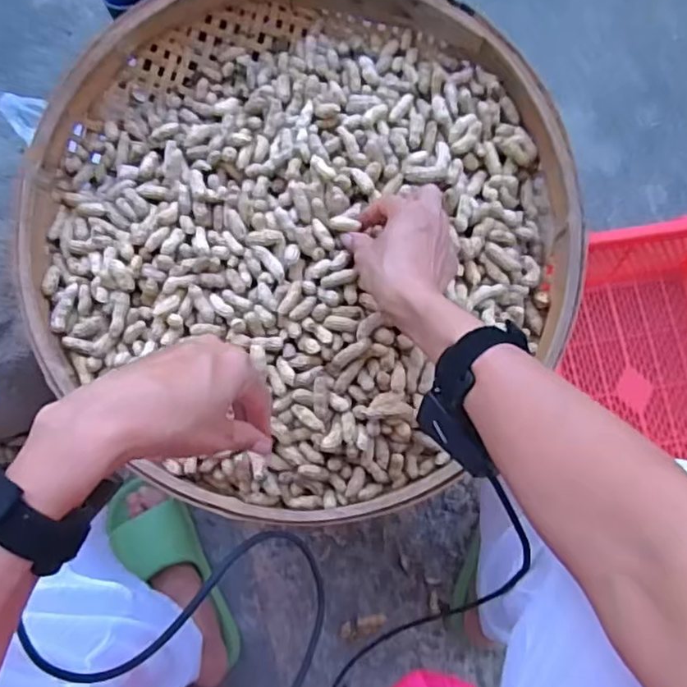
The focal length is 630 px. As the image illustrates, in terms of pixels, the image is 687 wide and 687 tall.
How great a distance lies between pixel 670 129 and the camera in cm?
111.4

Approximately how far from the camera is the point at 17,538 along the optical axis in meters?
0.273

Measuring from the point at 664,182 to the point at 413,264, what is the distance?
2.530 ft

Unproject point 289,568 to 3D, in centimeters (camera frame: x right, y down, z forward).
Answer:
(-6.8, 28.3, 77.3)

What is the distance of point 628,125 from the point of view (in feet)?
3.623

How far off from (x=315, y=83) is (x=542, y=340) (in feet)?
1.102

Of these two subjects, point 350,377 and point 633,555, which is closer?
point 633,555

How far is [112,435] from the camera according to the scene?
297 mm

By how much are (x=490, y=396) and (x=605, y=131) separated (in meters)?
0.871

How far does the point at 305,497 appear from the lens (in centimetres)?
55.1

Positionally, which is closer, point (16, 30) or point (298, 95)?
point (298, 95)

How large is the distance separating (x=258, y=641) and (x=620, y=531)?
0.593 metres

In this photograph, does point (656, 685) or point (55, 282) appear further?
point (55, 282)

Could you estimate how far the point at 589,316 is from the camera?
958mm

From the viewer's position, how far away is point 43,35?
1053 millimetres

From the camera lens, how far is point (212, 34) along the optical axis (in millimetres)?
670

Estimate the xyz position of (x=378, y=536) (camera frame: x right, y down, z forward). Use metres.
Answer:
(0.044, 0.244, 0.786)

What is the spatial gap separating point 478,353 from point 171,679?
457 millimetres

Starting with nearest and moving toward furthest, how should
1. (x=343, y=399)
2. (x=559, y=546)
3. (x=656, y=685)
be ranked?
(x=656, y=685), (x=559, y=546), (x=343, y=399)

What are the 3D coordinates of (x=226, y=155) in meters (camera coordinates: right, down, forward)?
(-0.112, -0.178, 0.605)

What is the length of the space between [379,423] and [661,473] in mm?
278

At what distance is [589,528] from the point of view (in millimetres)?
299

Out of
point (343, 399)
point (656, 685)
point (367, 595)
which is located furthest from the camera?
point (367, 595)
